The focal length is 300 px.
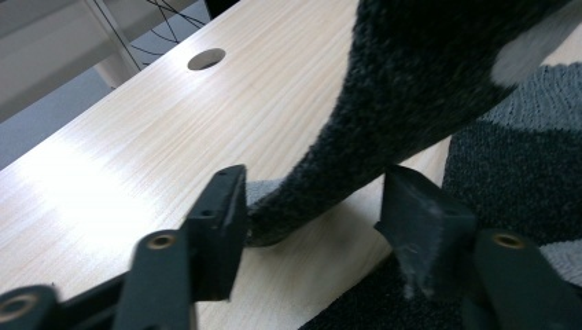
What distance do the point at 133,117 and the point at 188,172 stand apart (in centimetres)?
12.4

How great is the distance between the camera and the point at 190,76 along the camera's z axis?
0.345 m

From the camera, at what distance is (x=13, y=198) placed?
0.259 m

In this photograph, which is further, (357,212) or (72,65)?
(72,65)

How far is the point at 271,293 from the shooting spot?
0.517 ft

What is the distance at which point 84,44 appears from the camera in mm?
1255

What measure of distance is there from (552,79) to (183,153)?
0.915 feet

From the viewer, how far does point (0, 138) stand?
5.264ft

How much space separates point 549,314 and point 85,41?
160.5 cm

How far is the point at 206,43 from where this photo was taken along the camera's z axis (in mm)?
399

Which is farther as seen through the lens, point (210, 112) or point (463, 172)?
point (210, 112)

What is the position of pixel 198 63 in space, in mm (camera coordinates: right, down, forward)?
(-114, -124, 365)

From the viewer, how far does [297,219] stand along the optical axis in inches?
5.52

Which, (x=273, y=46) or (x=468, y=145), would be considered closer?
(x=468, y=145)

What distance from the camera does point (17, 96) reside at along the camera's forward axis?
3.918 feet

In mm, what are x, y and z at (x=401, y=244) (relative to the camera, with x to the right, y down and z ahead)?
(32, 23, 87)

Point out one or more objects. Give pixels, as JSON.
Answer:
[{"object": "sock", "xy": [385, 131]}]

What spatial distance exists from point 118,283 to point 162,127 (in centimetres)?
24.3
